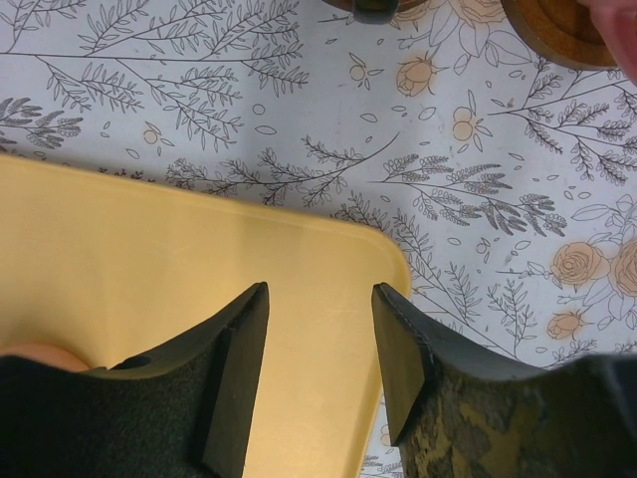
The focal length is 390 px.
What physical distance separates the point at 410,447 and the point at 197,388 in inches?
2.08

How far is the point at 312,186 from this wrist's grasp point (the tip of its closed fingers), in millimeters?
85

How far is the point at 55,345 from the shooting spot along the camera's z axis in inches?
9.71

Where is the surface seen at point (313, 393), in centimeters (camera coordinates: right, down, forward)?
(-0.6, 9.7, 25.1)

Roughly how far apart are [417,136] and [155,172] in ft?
0.48

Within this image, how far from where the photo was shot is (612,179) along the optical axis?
0.698 ft

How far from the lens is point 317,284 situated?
0.23m

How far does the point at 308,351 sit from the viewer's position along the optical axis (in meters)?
0.24

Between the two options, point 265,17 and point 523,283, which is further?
point 523,283

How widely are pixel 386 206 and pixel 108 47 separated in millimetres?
170

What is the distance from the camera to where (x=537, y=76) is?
0.20 m

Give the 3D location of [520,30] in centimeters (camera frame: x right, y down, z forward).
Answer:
(9.8, -10.6, 19.1)

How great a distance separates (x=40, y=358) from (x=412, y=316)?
240mm

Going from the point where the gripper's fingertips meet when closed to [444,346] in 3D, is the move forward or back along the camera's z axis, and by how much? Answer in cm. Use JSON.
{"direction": "back", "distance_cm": 6.4}

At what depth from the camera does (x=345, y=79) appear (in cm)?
20.3

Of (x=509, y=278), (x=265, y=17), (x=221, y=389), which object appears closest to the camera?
(x=221, y=389)

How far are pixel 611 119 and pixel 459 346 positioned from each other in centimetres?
19.3

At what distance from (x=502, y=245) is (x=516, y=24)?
0.377 ft

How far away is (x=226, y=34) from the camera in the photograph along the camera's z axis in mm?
199

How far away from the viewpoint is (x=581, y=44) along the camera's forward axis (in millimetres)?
185

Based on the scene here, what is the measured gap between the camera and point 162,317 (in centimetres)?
23.9

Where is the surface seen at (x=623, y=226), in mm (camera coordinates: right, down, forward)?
(172, -10, 219)

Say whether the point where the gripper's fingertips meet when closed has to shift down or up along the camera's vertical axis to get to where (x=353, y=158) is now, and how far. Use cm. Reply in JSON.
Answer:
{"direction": "up", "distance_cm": 6.5}

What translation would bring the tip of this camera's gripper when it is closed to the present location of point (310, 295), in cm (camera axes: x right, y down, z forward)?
(-0.7, 1.2, 8.4)

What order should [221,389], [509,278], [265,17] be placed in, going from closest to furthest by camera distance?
[221,389], [265,17], [509,278]
